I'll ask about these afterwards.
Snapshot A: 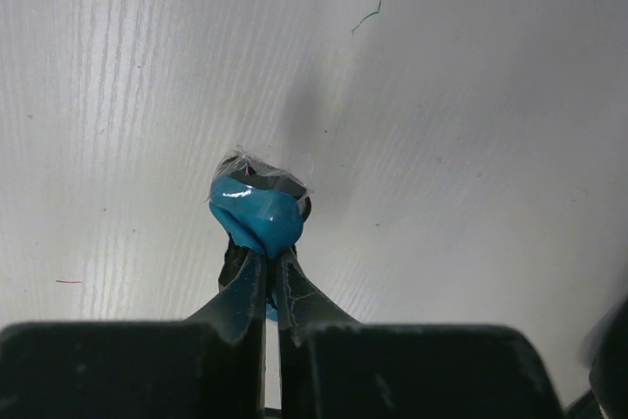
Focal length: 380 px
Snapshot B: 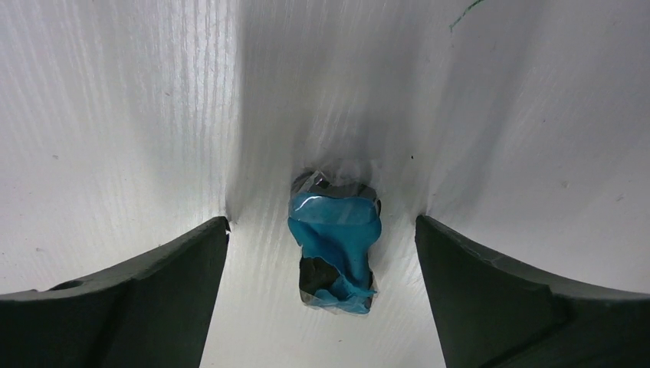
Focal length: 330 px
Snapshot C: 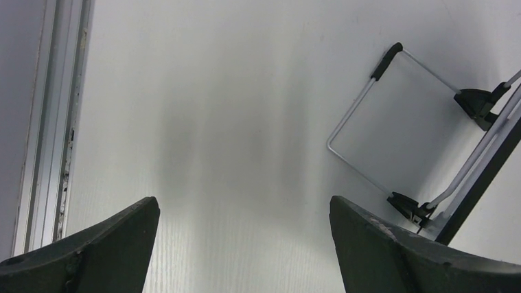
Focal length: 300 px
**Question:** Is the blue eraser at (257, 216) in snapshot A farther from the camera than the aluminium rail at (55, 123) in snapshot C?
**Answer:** no

